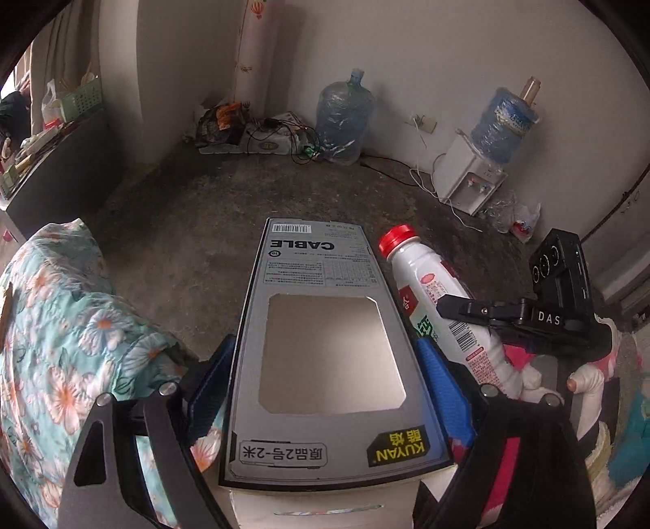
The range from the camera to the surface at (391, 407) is eight centimetres.
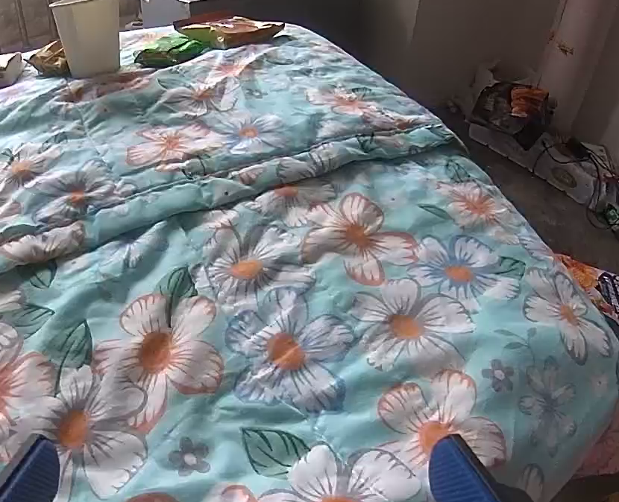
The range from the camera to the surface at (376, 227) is thirty centimetres.
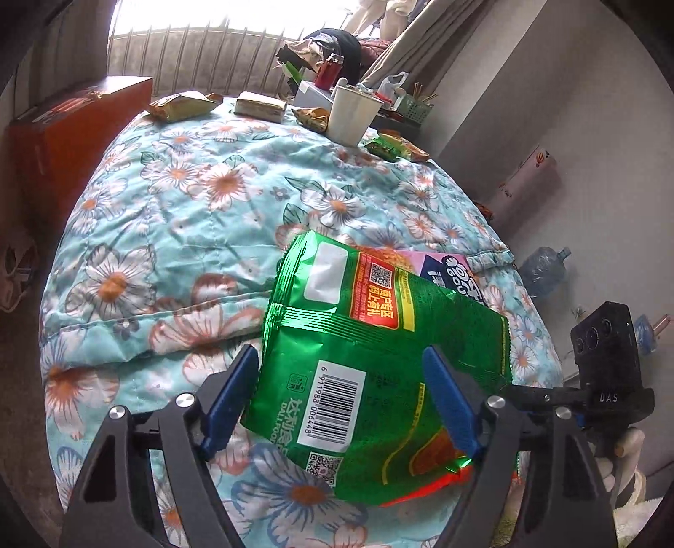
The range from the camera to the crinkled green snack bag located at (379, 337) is thirteen centimetres.
